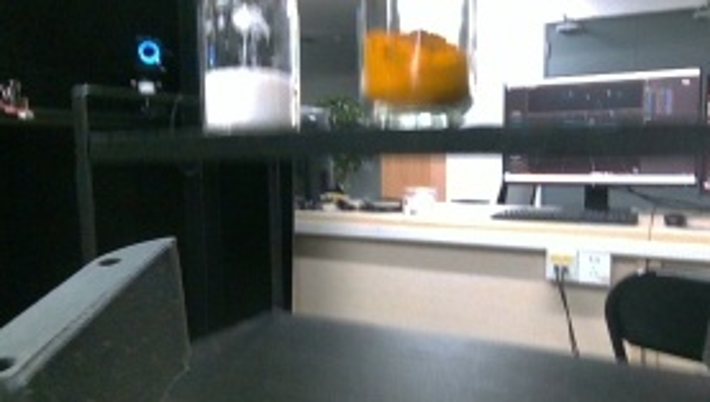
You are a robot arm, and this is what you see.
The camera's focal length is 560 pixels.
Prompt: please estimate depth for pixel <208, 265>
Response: About 165.3 cm.

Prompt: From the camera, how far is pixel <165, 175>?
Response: Approximately 175.7 cm.

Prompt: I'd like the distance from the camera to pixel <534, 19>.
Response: Close to 403.4 cm.

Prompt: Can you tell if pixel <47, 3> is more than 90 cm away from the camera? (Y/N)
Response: Y

